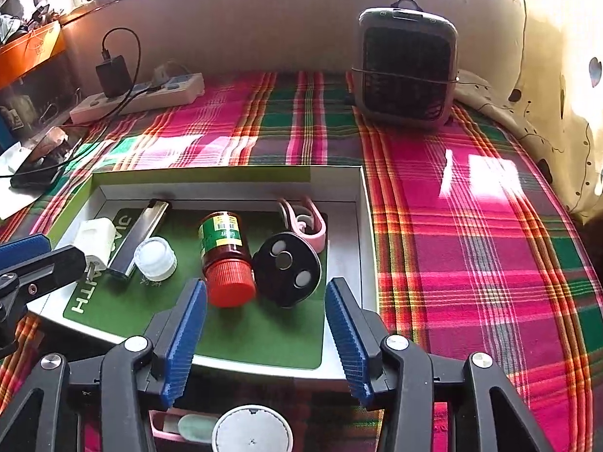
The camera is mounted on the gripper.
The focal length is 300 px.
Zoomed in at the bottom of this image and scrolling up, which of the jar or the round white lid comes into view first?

the round white lid

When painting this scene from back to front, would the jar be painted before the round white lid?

yes

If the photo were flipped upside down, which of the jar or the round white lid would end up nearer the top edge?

the round white lid

